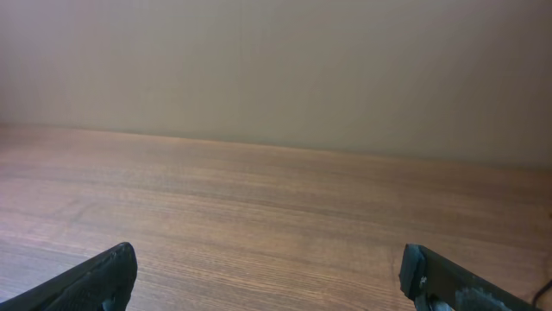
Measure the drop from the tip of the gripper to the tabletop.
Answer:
188 mm
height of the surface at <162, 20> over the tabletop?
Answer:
263 mm
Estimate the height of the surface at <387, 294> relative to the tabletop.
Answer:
0 mm
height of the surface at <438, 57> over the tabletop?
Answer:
203 mm
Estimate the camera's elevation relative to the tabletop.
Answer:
260 mm
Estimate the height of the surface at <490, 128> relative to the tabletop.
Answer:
74 mm
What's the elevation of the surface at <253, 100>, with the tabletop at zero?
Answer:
101 mm
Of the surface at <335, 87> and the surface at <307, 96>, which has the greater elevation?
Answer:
The surface at <335, 87>
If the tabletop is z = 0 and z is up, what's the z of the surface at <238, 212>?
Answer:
0 mm
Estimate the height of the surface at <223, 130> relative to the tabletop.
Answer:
23 mm
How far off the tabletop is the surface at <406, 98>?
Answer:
124 mm
